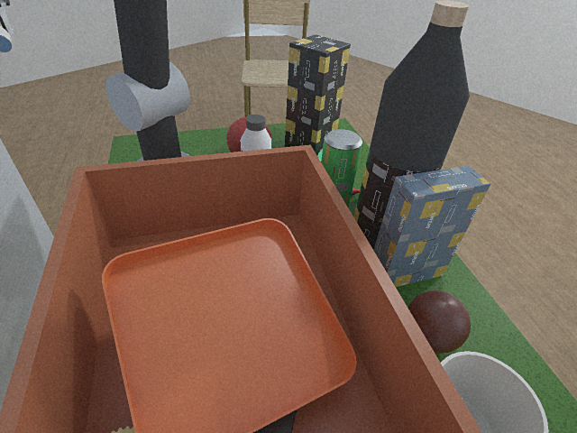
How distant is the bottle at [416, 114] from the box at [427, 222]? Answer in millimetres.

119

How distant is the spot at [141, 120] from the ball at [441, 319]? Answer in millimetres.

445

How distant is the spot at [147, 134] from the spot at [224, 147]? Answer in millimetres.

203

